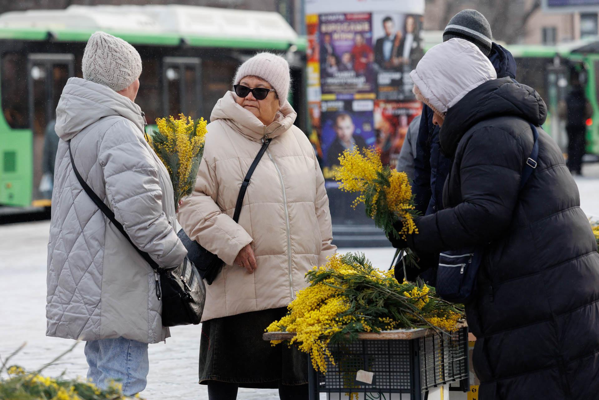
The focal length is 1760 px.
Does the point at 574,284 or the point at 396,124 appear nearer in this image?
the point at 574,284

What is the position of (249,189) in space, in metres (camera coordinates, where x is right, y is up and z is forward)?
(-0.24, 0.05, 8.48)

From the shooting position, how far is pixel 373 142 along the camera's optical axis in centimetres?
2287

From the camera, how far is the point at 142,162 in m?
7.07

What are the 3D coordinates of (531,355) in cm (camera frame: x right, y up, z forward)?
(77, -52, 587)

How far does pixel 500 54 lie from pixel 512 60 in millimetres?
93

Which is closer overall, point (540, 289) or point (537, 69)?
point (540, 289)

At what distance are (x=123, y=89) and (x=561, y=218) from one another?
2342 mm

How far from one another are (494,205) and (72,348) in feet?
5.72

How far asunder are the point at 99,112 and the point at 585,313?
2.34 meters

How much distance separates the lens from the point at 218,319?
27.8 feet

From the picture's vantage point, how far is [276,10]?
7356cm

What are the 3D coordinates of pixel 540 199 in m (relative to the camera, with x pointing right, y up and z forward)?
(0.80, 0.00, 5.88)

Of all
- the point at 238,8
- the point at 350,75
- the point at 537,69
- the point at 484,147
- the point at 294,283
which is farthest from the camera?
the point at 238,8

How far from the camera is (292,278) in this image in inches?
334

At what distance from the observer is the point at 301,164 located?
29.1ft

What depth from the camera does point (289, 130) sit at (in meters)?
9.16

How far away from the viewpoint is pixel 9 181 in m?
30.9

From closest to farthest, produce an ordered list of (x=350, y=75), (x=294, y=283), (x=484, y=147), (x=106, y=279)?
1. (x=484, y=147)
2. (x=106, y=279)
3. (x=294, y=283)
4. (x=350, y=75)

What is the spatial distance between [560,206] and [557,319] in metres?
0.38

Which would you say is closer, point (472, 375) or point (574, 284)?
point (574, 284)

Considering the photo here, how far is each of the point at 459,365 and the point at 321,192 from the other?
2.17 meters

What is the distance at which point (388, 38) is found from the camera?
877 inches
